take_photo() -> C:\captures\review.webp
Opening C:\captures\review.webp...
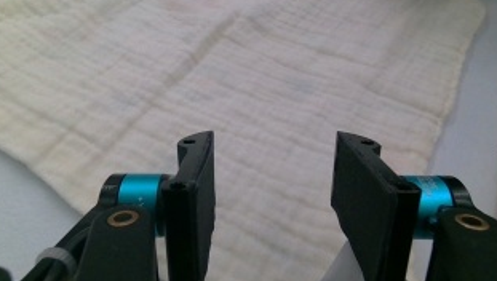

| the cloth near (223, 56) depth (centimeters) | 21.3 |
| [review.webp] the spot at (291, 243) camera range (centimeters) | 14.6 |
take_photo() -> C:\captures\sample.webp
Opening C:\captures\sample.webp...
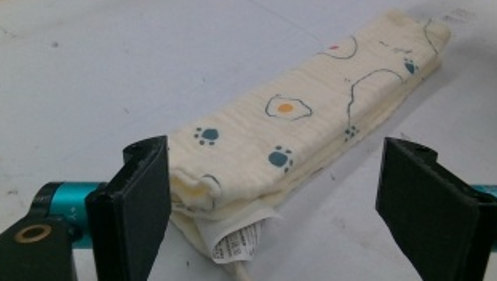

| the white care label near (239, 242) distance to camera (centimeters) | 16.9 |
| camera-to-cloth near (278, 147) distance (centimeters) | 19.4 |
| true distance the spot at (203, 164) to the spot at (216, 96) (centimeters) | 10.2 |
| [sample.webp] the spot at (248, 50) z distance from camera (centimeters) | 30.7 |
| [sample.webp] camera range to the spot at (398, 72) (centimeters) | 26.7 |
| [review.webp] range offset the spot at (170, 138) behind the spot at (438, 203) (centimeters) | 9.8 |
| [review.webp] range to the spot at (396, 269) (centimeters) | 7.4 |
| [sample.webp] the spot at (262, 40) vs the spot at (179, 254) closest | spot at (179, 254) |
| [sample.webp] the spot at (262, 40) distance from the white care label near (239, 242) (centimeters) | 20.8 |
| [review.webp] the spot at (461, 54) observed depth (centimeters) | 23.6 |
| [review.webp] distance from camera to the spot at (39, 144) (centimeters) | 16.4 |
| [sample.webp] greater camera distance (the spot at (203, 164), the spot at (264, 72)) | spot at (264, 72) |
